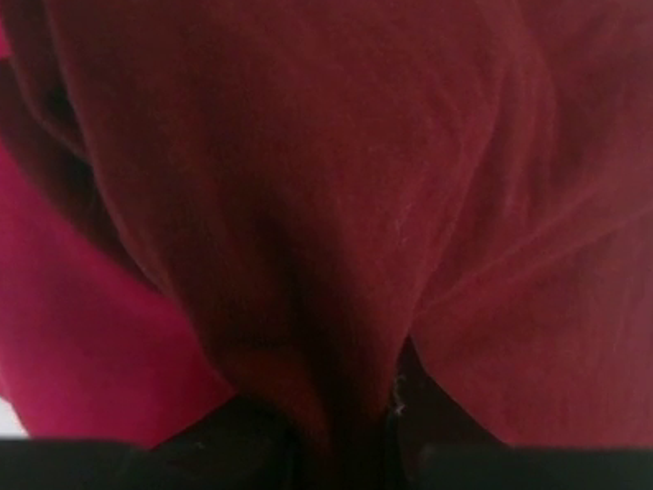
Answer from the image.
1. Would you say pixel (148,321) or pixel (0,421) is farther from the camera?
pixel (0,421)
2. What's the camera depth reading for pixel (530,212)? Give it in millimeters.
156
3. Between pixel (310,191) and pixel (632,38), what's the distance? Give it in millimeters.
125
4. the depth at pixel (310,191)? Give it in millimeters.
108
